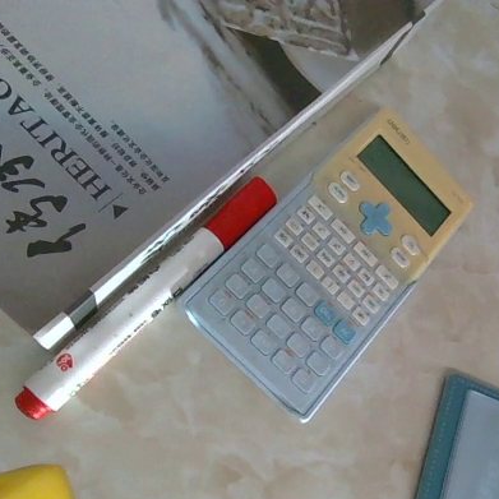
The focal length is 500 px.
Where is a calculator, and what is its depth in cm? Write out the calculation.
Pixel: (299, 296)
Edge pixels: (279, 204), (393, 312)
Apparent size = √((393 − 279)² + (312 − 204)²) = 157 px
Physical size ≈ 7.9 cm
Distance from the camera = focal length × physical size / apparent size = 500 × 7.9 / 157 = 25.2 cm
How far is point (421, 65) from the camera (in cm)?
31.3
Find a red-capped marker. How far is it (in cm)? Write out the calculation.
Pixel: (106, 332)
Edge pixels: (23, 413), (266, 183)
Apparent size = √((266 − 23)² + (413 − 183)²) = 335 px
Physical size ≈ 14.4 cm
Distance from the camera = focal length × physical size / apparent size = 500 × 14.4 / 335 = 21.5 cm
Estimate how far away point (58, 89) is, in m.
0.19
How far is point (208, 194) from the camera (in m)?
0.21
